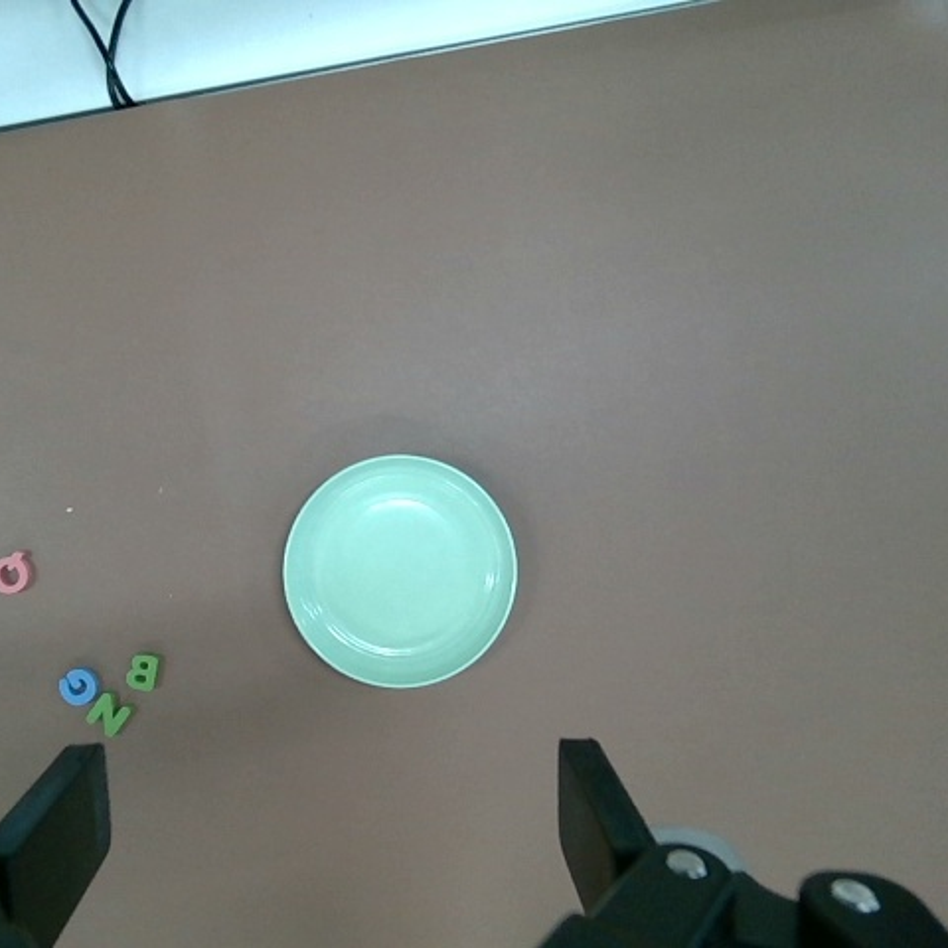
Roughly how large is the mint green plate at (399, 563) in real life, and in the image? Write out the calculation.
Real size ≈ 19.7 cm
Opposite edges: (285, 571), (516, 571)
Apparent size = 516 - 285 = 231 px
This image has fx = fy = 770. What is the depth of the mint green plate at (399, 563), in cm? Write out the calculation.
Distance from the camera = focal length × real size / apparent size = 770 × 19.7 / 231 = 65.7 cm
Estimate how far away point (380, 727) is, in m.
0.673
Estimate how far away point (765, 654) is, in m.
0.672
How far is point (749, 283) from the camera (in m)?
0.671
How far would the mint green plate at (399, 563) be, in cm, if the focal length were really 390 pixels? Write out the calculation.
Distance from the camera = focal length × real size / apparent size = 390 × 19.7 / 231 = 33.3 cm
